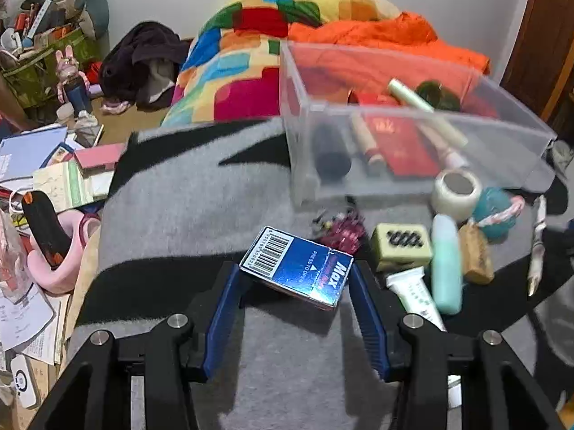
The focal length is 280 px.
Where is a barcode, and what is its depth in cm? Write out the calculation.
Location: (269, 252)
Edge pixels: (255, 244), (282, 259)
Size in pixels = √((282 - 255)² + (259 - 244)²) = 31 px
Actual size ≈ 1.5 cm
Distance = focal length · actual size / size in pixels = 280 · 1.5 / 31 = 13.5 cm
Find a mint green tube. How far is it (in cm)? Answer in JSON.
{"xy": [447, 264], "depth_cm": 14.3}
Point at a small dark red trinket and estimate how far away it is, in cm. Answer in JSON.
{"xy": [341, 223], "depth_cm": 17.7}
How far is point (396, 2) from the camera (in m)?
1.377
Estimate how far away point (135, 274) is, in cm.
13.6
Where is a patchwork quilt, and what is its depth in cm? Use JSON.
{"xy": [251, 44], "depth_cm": 62.5}
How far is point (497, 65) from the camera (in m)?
1.739
